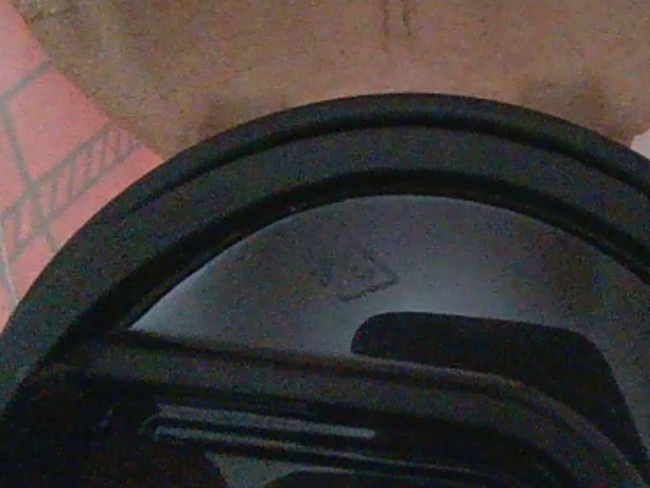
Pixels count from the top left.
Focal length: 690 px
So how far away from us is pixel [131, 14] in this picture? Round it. 12 centimetres.
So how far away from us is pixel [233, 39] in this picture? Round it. 12 centimetres.
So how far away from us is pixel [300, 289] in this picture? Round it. 6 centimetres.
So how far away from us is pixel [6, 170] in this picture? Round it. 18 centimetres.
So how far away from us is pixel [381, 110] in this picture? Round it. 6 centimetres.
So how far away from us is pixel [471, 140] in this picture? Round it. 6 centimetres.
